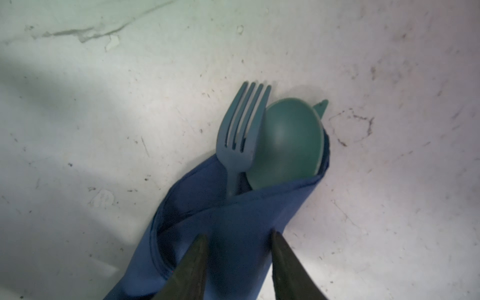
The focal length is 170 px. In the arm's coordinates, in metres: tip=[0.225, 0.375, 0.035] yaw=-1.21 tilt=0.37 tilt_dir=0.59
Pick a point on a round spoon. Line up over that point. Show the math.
Round spoon: at (288, 140)
Where the gripper would land: (235, 241)
Gap right in the image ≈ 0.029 m
Gap up in the image ≈ 0.053 m
Image right, in the arm's axes = (cos(yaw), sin(yaw)) = (cos(-1.21), sin(-1.21)) = (0.353, -0.936)
Image up, in the arm's axes = (-sin(yaw), cos(yaw)) = (0.936, 0.353)
Move = gap right × image right + gap up × image up = 0.029 × (0.353, -0.936) + 0.053 × (0.936, 0.353) = (0.060, -0.008) m
New position = tip + move = (0.225, 0.375) + (0.060, -0.008) = (0.285, 0.367) m
Length of the move = √(0.060² + (-0.008)²) = 0.061 m
Lined up to begin with (within 0.02 m)? 0.061 ≥ 0.02, so no
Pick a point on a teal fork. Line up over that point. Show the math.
Teal fork: at (242, 128)
Where the gripper would land: (235, 241)
Gap right in the image ≈ 0.004 m
Gap up in the image ≈ 0.058 m
Image right, in the arm's axes = (cos(yaw), sin(yaw)) = (cos(-1.21), sin(-1.21)) = (0.353, -0.936)
Image up, in the arm's axes = (-sin(yaw), cos(yaw)) = (0.936, 0.353)
Move = gap right × image right + gap up × image up = 0.004 × (0.353, -0.936) + 0.058 × (0.936, 0.353) = (0.056, 0.017) m
New position = tip + move = (0.225, 0.375) + (0.056, 0.017) = (0.281, 0.392) m
Length of the move = √(0.056² + 0.017²) = 0.059 m
Lined up to begin with (within 0.02 m)? 0.059 ≥ 0.02, so no
